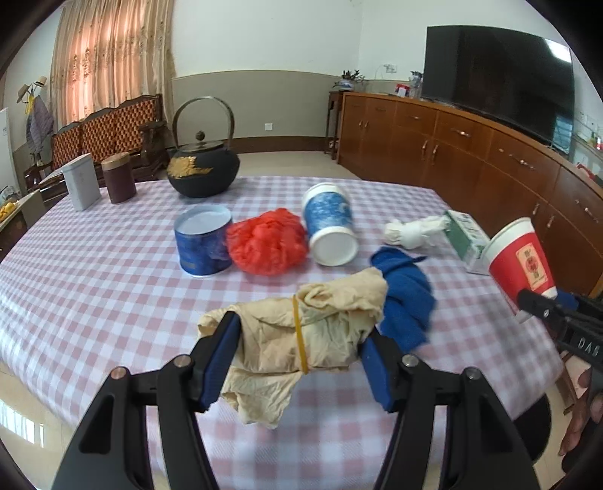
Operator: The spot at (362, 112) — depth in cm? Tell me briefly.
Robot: The estimated depth of the spot at (362, 112) from the camera is 155.6 centimetres.
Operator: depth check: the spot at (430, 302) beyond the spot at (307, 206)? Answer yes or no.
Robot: No
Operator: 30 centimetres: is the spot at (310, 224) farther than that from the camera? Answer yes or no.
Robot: No
